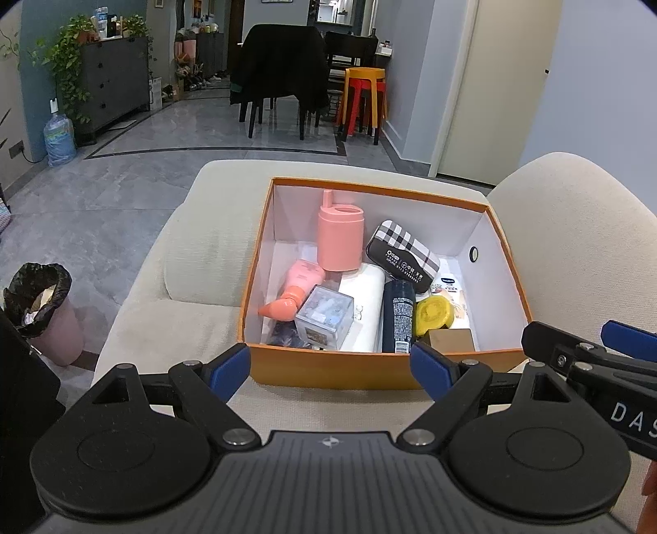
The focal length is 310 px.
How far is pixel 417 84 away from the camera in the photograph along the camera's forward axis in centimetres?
148.1

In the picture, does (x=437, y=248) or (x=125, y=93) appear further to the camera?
(x=125, y=93)

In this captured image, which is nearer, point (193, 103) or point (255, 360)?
point (255, 360)

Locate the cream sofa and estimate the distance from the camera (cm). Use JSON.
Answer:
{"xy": [197, 263], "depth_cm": 41.6}

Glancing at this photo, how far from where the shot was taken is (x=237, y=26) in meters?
4.324

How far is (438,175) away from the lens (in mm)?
1874

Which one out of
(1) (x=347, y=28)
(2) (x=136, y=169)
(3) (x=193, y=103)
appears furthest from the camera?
(1) (x=347, y=28)

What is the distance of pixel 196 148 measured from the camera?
5.906 feet

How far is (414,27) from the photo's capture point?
1432 millimetres

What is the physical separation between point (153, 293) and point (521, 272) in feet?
2.023

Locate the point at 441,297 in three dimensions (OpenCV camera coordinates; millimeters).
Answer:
(138, 28, 363)

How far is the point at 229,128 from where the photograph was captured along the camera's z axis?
2.151 m

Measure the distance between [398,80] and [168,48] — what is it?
3.577 metres

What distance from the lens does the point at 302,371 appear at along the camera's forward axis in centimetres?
27.0

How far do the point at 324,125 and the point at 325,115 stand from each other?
0.256m

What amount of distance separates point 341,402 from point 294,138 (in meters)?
2.114

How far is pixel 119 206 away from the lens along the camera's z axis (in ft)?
3.995

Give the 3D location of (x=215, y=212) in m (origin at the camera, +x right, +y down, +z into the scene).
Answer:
(-0.179, -0.098, 0.448)
